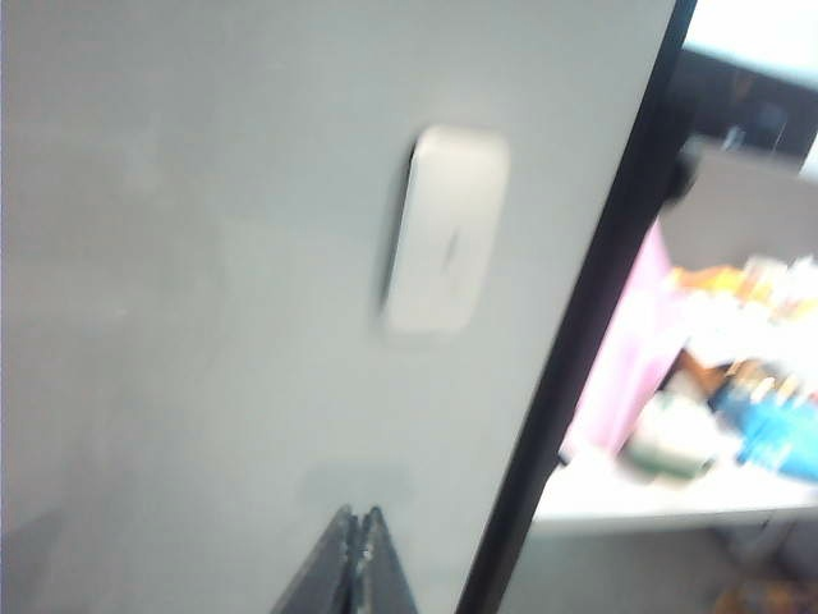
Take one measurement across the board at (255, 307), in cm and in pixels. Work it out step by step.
True span ≈ 37.3 cm
Opposite edges: (8, 307), (563, 307)
Apparent span = 563 - 8 = 555 px
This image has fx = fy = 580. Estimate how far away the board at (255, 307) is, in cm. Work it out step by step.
Depth = focal length · true span / apparent span = 580 · 37.3 / 555 = 39.0 cm
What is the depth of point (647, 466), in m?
0.713
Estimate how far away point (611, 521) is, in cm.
64.9
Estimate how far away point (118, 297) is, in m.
0.359
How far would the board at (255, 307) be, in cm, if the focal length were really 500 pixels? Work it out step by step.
Depth = focal length · true span / apparent span = 500 · 37.3 / 555 = 33.6 cm
